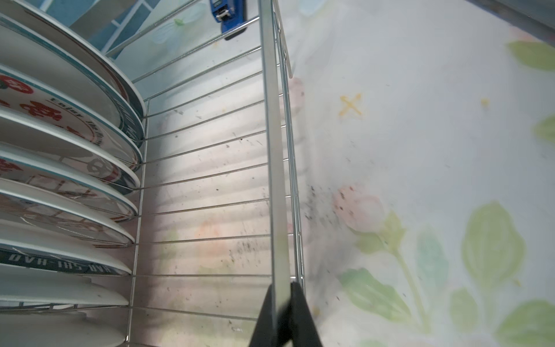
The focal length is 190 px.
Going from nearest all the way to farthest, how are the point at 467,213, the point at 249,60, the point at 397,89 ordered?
the point at 467,213 < the point at 397,89 < the point at 249,60

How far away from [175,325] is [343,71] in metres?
0.32

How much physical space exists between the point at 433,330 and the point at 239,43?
33.7 cm

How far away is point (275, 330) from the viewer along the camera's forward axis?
0.217ft

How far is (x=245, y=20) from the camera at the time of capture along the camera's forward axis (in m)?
0.26

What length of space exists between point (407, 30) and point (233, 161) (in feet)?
0.68

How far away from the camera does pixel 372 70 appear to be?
0.18m

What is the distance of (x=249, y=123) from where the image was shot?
0.749 ft

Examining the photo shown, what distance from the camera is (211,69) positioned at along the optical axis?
269 millimetres

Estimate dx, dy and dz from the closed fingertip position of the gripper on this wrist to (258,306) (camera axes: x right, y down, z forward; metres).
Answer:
(-0.021, 0.061, 0.092)

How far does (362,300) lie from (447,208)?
3.60 inches

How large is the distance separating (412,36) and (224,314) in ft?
1.00

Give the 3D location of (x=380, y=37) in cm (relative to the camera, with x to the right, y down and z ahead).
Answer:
(9.5, -13.0, 18.7)

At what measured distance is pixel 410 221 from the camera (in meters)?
0.15

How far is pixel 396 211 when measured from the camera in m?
0.16

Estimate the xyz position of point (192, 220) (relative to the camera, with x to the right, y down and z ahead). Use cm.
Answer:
(-10.8, 4.4, 23.5)

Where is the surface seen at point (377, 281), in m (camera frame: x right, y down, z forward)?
(0.075, 0.073, 0.153)

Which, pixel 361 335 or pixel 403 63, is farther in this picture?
pixel 403 63

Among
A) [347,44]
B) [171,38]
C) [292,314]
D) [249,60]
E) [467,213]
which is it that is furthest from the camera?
[171,38]

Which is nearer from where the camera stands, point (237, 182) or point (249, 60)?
point (237, 182)

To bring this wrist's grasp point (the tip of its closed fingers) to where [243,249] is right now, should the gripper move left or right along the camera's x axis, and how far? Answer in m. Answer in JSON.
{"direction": "left", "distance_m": 0.039}

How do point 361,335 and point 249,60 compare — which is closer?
point 361,335

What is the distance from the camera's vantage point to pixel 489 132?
0.469 feet

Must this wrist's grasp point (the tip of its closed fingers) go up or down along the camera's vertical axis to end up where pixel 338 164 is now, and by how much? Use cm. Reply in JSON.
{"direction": "up", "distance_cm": 6.6}

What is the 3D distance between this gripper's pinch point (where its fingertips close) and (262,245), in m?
0.10

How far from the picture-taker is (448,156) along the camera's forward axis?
150 mm

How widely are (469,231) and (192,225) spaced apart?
259 millimetres
